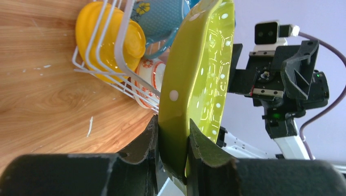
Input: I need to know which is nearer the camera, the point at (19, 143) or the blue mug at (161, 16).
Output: Should be the point at (19, 143).
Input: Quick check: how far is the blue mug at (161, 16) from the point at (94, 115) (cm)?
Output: That's roughly 20.4 cm.
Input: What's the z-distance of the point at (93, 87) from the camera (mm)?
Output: 289 mm.
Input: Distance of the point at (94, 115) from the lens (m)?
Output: Looks like 0.288 m.
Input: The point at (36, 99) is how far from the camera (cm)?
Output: It's 21.1 cm away.
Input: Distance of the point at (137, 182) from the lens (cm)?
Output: About 5.2 cm from the camera.
